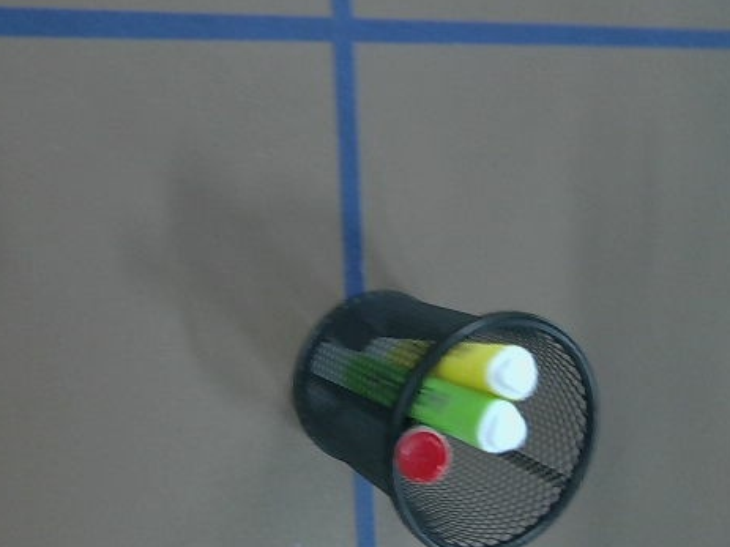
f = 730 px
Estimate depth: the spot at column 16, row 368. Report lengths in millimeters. 273 mm.
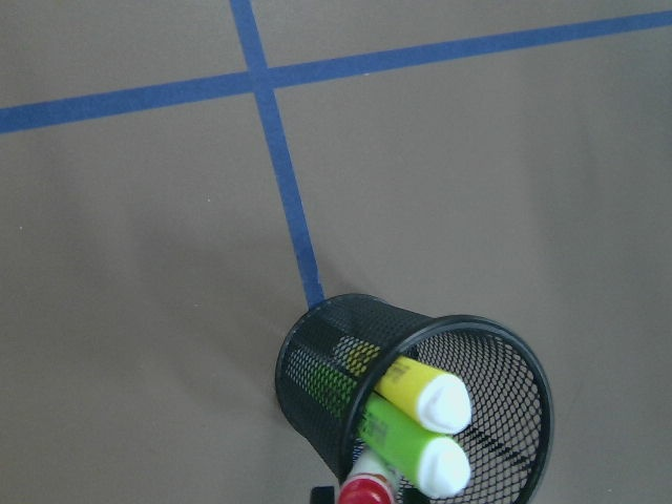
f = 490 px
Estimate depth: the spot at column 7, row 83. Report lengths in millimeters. 200 mm.
